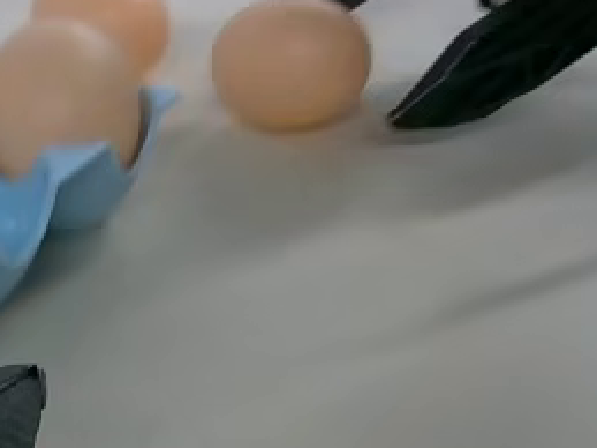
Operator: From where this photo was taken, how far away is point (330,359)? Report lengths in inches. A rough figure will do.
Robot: The depth is 8 in.
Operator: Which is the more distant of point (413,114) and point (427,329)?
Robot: I think point (413,114).
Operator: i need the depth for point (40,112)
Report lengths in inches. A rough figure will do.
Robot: 10 in or so.
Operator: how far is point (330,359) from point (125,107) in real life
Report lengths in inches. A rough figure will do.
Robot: I'd say 4 in.
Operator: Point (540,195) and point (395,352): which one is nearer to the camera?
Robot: The closer one is point (395,352).
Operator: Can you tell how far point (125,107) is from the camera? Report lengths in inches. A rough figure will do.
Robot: Depth: 10 in.
